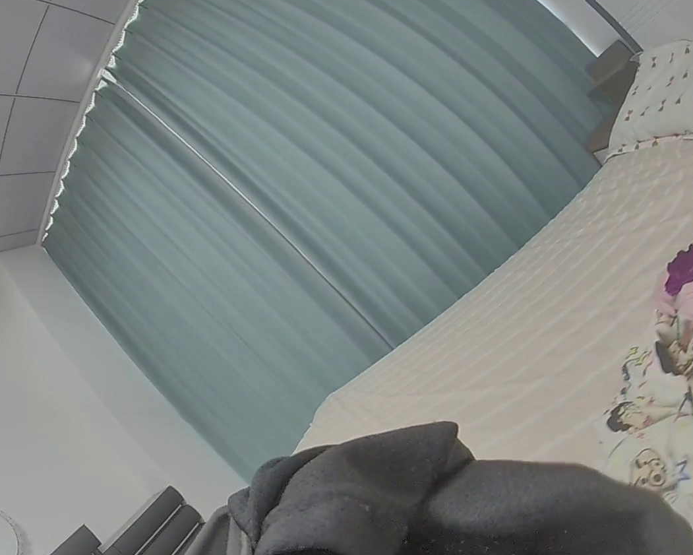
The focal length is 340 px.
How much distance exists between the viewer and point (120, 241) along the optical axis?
207.1 cm

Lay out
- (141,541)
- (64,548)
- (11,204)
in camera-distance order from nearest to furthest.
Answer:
(64,548), (141,541), (11,204)

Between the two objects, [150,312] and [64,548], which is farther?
[150,312]

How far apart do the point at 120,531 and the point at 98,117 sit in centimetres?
284.5

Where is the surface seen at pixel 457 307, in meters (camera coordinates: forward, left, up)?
(1.293, -0.415, -0.105)

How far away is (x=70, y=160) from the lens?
202.1cm

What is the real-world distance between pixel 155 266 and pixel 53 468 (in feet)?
5.338

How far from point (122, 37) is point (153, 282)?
1.719 m

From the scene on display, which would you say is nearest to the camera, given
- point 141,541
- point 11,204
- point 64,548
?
point 64,548

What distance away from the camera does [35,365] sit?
1865mm

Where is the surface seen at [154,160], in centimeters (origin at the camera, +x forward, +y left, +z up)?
(187.1, 114.4, 77.5)

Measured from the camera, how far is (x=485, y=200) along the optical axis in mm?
1584

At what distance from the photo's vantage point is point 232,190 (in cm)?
181.8

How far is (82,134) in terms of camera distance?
1948 mm

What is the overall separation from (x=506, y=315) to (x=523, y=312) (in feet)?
0.214

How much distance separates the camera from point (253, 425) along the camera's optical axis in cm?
216.3

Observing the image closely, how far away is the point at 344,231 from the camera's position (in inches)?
68.95

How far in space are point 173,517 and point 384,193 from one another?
2.331 m

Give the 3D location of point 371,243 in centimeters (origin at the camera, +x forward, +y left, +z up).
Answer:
(173.7, -12.6, 16.6)

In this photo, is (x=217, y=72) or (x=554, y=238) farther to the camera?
(x=217, y=72)

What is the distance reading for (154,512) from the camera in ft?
5.291

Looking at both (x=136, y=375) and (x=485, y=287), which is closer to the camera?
(x=485, y=287)

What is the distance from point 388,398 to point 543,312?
1.693 ft
